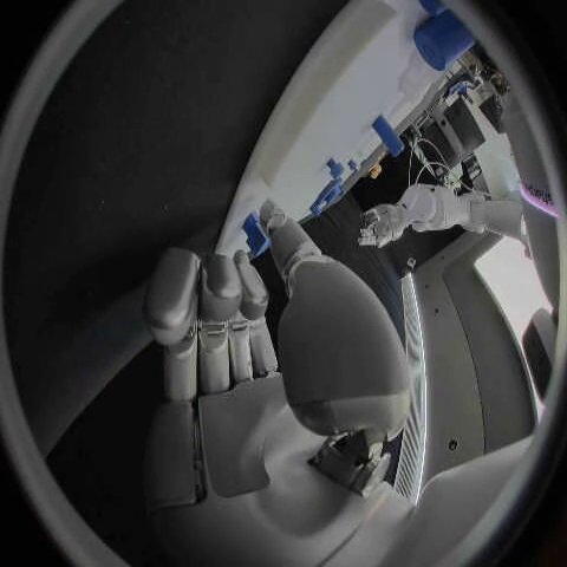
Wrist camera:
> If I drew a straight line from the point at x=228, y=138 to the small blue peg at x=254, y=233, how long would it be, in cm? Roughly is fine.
Approx. 7 cm
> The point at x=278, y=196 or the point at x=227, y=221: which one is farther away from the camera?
The point at x=278, y=196
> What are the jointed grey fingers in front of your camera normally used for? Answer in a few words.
Grasping and handling objects
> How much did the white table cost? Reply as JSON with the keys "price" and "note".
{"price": null, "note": "The price can't be told from the photo."}
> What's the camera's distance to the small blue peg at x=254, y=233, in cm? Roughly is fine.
Approx. 13 cm
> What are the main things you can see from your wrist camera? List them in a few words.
Robot hands, a white table, blue objects, cables
